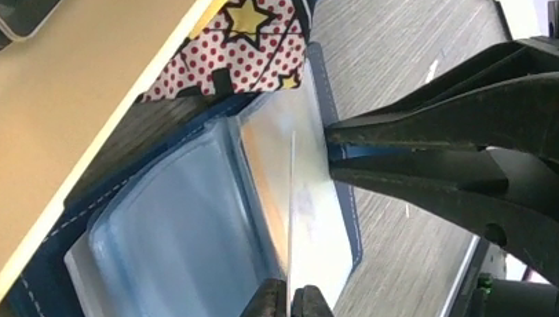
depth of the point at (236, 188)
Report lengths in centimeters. around 18 centimeters
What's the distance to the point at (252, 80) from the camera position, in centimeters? around 18 centimeters
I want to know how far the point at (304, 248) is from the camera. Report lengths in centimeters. around 22 centimeters
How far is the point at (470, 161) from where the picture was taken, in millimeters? around 202 millimeters
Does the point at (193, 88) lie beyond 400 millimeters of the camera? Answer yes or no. no
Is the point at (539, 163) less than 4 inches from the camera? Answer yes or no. no
